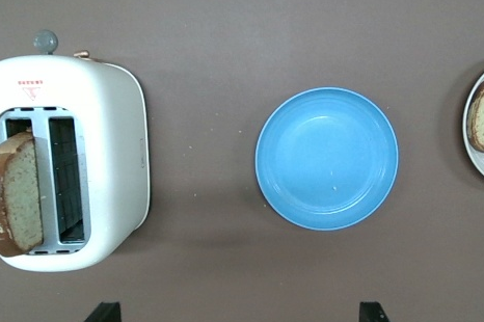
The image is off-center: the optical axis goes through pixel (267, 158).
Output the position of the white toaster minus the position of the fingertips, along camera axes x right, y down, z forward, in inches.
-5.9, -3.1, 10.7

